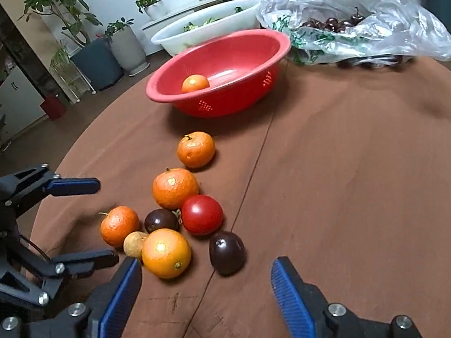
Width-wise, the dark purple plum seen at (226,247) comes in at 2.4 cm.
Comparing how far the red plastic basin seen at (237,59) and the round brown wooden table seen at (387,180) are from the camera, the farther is the red plastic basin.
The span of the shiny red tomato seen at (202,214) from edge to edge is 3.1 cm.
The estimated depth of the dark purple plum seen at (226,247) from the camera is 15.6 cm.
